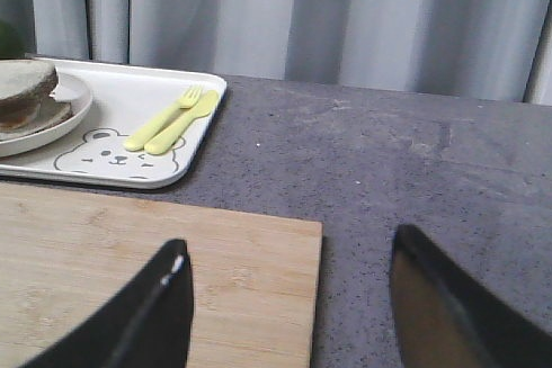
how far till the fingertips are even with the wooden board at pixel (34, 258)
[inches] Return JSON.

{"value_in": 8.9}

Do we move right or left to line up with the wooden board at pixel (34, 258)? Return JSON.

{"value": "left"}

